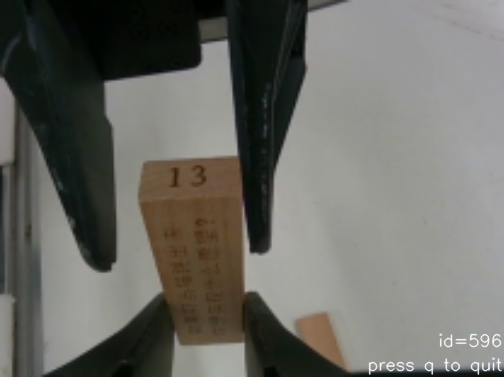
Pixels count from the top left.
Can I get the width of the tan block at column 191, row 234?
0.025 m
